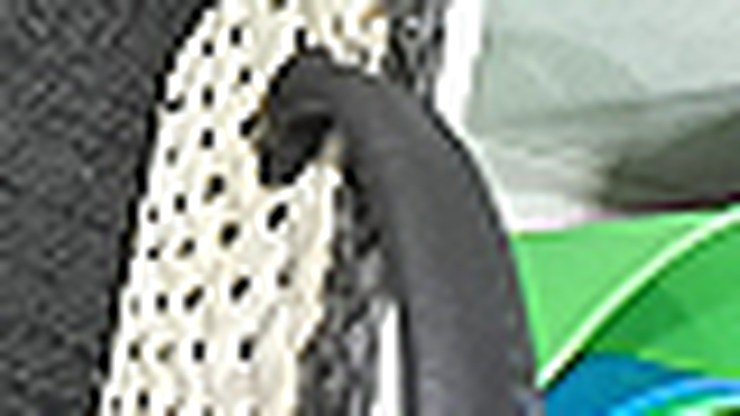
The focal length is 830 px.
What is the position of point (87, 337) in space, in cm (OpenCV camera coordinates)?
(-9.4, 4.3, 27.2)

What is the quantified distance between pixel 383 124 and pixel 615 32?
0.556 ft

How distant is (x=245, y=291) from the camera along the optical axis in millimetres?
178

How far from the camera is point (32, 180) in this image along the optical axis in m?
0.268

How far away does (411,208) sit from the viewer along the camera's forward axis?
98mm

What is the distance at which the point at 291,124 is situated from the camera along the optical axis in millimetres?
158

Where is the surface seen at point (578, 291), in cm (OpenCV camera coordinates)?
(3.8, 1.5, 15.8)

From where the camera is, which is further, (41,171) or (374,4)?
(41,171)

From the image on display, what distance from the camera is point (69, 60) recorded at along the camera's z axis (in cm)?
28.0

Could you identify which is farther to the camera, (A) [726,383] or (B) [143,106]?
(B) [143,106]

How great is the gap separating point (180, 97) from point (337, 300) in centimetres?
15.8

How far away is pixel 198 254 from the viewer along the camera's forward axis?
21.5 cm

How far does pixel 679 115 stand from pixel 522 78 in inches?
2.68

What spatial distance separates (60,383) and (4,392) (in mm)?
17

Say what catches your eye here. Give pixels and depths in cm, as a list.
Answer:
- woven beige basket (235, 272): 18.5 cm

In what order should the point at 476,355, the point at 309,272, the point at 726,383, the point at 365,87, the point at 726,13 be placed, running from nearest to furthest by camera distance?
1. the point at 476,355
2. the point at 365,87
3. the point at 309,272
4. the point at 726,383
5. the point at 726,13

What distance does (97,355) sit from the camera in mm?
272

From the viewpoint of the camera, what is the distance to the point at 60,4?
0.281m
